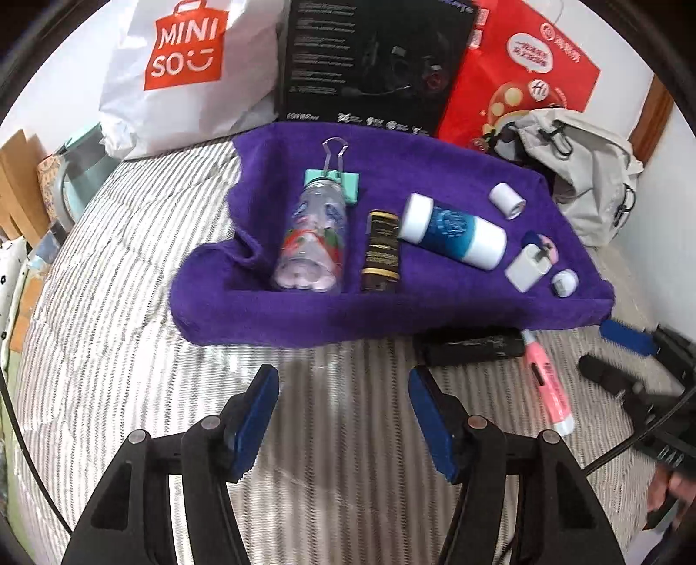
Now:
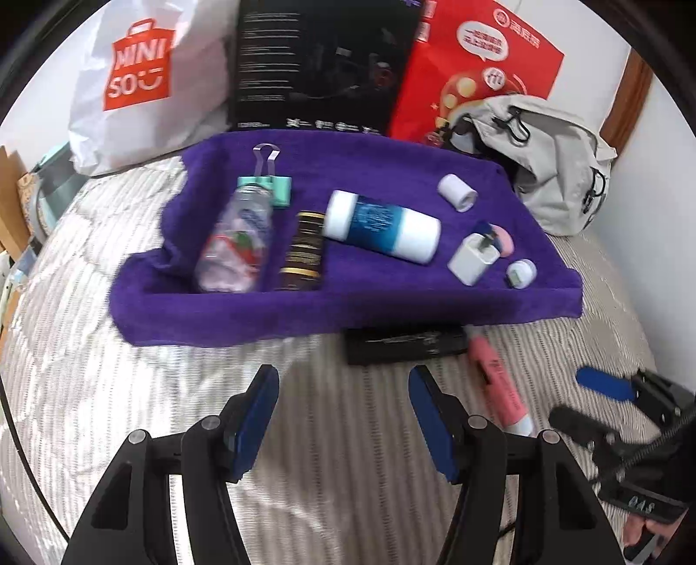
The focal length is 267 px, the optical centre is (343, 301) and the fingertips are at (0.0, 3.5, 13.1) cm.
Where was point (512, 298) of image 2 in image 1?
[556, 306]
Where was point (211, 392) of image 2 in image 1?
[293, 395]
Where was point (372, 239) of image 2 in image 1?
[446, 244]
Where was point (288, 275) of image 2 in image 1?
[372, 276]
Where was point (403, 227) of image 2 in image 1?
[475, 235]
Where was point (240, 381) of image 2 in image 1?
[324, 382]
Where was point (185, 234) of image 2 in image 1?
[259, 226]
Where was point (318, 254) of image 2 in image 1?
[396, 255]
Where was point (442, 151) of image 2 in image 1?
[490, 158]
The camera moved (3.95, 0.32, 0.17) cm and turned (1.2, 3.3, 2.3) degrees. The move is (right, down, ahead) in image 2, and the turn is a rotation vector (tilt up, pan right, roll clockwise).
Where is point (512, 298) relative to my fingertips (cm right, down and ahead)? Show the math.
Match in image 1: (556, 306)
Lens distortion: too large to triangulate
Estimated depth ≈ 14.8 cm
Right of the camera ≈ 10.9 cm
Down from the camera ≈ -0.2 cm
From the fingertips = (right, down, depth) - fingertips = (10.9, -0.2, 14.8) - (0.0, 3.5, 13.1) = (10.9, -3.7, 1.7) cm
Is that point where the fingertips would close? no
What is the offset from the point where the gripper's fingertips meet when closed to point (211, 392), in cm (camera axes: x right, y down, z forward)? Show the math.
Match in image 1: (293, 395)
Lens distortion: too large to triangulate
Estimated depth ≈ 12.5 cm
Right of the camera ≈ -7.1 cm
Down from the camera ≈ 4.9 cm
From the fingertips = (right, down, depth) - fingertips = (-7.1, 4.9, 12.5) - (0.0, 3.5, 13.1) = (-7.1, 1.4, -0.6) cm
Is that point where the fingertips would close? no
